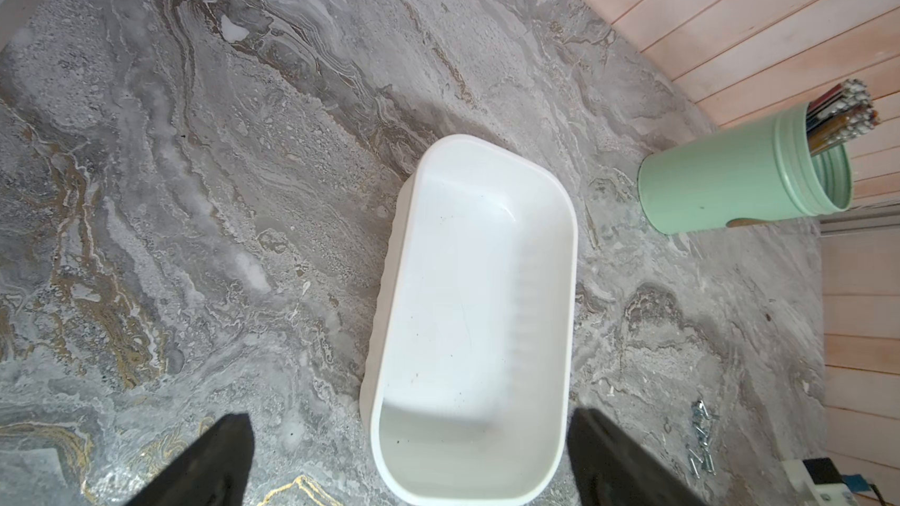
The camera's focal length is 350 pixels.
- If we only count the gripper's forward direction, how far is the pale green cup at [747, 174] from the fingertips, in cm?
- About 27.4 centimeters.
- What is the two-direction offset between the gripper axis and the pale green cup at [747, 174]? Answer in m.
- 0.338 meters right; 0.032 meters down.
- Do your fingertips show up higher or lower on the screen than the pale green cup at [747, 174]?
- Lower.
